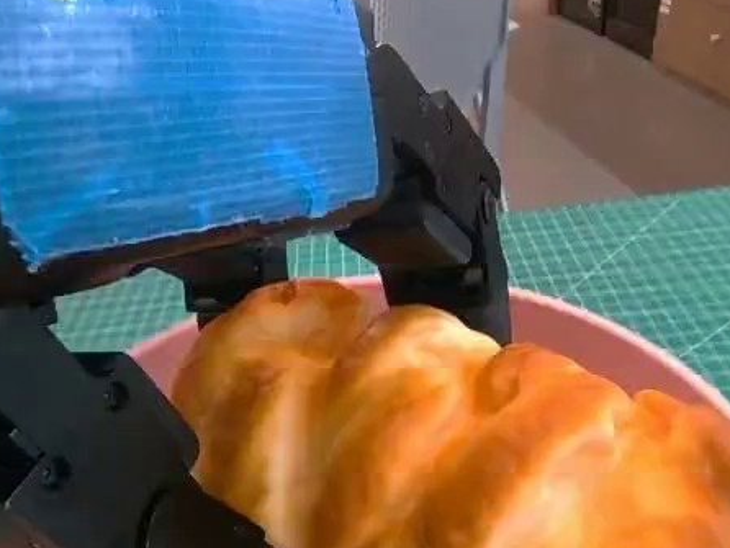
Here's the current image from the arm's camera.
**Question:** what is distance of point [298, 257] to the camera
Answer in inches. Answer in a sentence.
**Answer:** The distance between the lens and point [298, 257] is 16 in.

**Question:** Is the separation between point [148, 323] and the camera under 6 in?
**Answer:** No.

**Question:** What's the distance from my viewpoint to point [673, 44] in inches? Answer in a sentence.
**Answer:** The camera depth at point [673, 44] is 82 in.

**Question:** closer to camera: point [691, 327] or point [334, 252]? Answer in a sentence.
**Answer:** Comparing how far point [691, 327] and point [334, 252] are from the camera, the nearer is point [691, 327].

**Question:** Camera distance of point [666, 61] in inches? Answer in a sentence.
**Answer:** Relative to the camera, point [666, 61] sits at a depth of 84 in.

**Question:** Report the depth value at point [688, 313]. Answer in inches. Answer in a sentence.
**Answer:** The camera is separated from point [688, 313] by 13 in.

